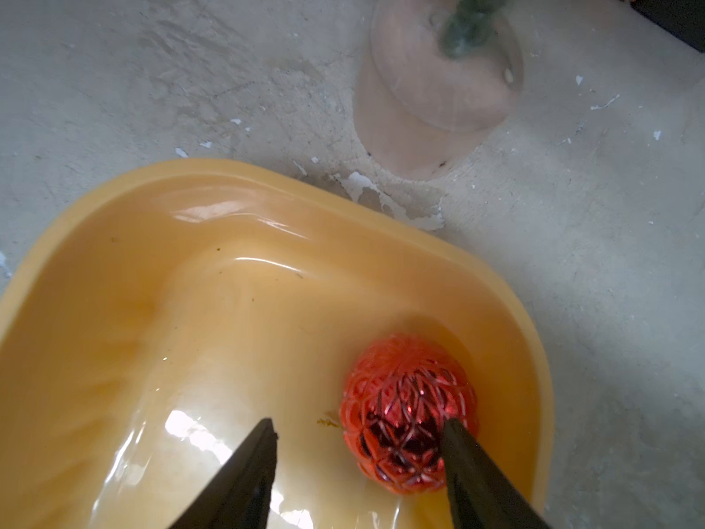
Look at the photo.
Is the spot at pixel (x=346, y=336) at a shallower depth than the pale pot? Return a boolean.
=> False
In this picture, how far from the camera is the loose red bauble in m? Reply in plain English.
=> Close to 0.111 meters.
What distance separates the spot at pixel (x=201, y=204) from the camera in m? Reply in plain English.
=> I'd estimate 0.102 meters.
